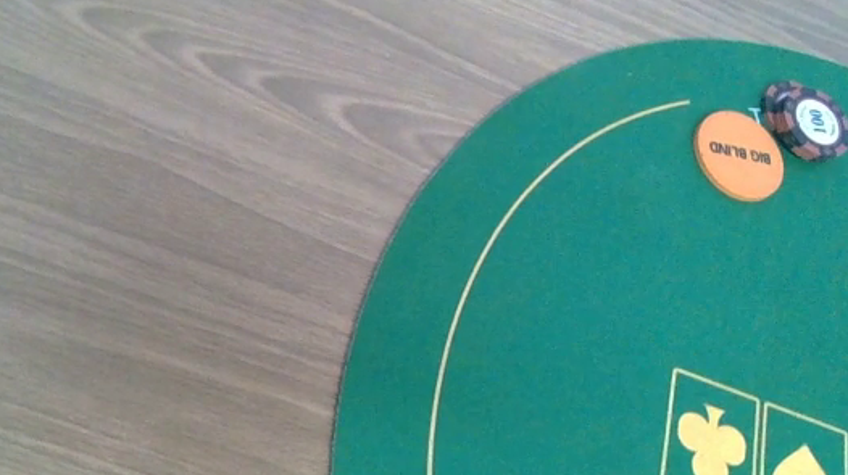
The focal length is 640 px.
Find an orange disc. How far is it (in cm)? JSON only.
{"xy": [737, 152], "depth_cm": 30.9}
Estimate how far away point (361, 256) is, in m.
0.254
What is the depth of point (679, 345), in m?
0.271
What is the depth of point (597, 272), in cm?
27.3
